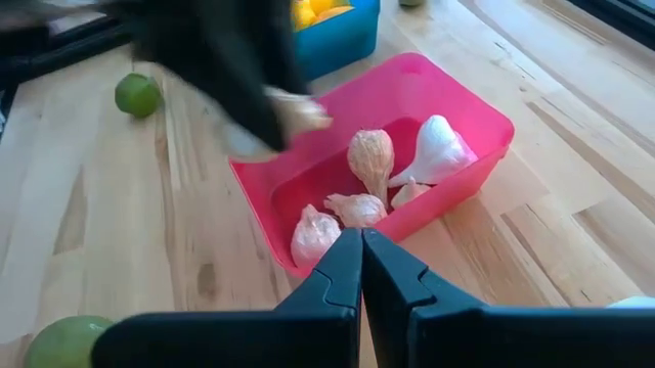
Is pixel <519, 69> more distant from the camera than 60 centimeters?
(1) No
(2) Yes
1
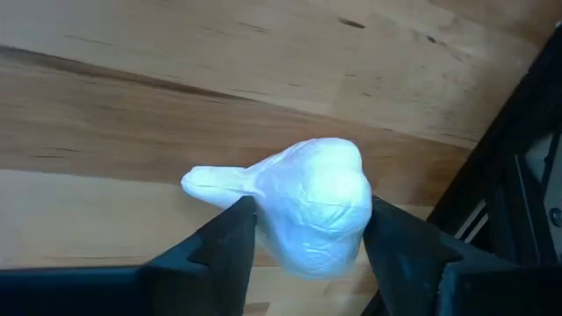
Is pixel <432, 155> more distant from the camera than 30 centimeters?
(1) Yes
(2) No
2
